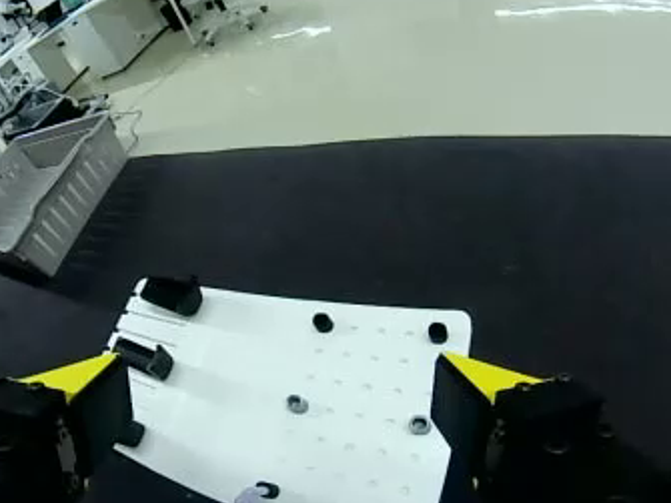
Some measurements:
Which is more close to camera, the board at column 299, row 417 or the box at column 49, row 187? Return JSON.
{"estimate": "board"}
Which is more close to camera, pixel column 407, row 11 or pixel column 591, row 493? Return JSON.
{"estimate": "pixel column 591, row 493"}
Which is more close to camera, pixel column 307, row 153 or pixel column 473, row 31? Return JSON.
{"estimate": "pixel column 307, row 153"}
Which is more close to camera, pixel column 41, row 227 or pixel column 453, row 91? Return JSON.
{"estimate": "pixel column 41, row 227"}
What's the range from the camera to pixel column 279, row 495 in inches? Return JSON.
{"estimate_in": 9.1}
